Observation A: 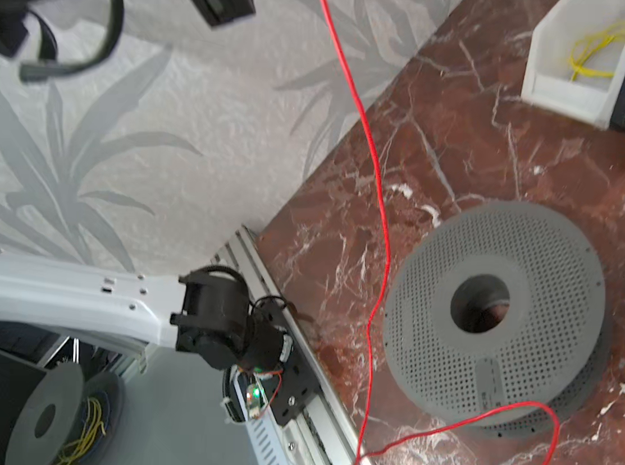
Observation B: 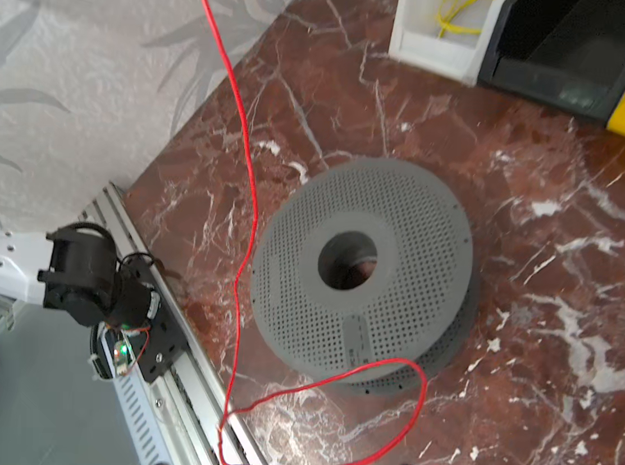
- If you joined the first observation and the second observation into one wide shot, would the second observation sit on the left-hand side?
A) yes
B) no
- B)
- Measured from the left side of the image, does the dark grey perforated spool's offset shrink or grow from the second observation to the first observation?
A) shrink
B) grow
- B)
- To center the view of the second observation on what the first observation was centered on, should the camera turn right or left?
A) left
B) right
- A)
